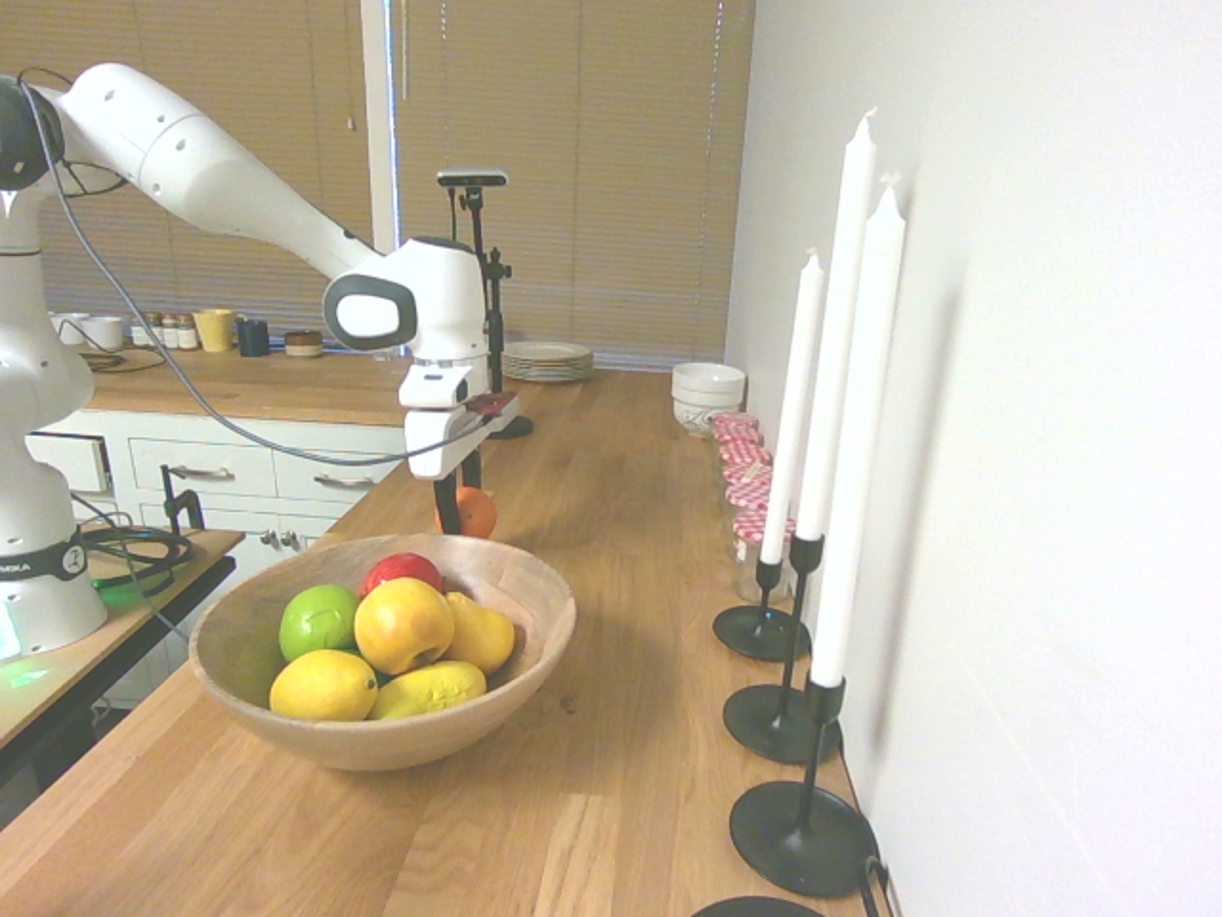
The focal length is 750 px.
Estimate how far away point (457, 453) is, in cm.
86.7
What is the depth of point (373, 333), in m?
0.82
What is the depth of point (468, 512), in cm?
97.7
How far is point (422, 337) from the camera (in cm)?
83.7
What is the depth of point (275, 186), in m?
0.86
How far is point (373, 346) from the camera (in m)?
0.84
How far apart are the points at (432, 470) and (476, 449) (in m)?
0.14
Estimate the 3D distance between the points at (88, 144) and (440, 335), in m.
0.41
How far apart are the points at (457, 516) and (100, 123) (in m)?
0.55
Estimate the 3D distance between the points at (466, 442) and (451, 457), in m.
0.05
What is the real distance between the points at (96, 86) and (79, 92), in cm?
1.9
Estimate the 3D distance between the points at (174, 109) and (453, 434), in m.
0.44
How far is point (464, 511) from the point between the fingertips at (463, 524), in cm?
3.3
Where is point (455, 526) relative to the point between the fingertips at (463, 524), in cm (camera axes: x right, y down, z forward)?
0.0, -0.2, -4.5
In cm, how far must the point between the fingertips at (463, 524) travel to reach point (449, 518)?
5.1
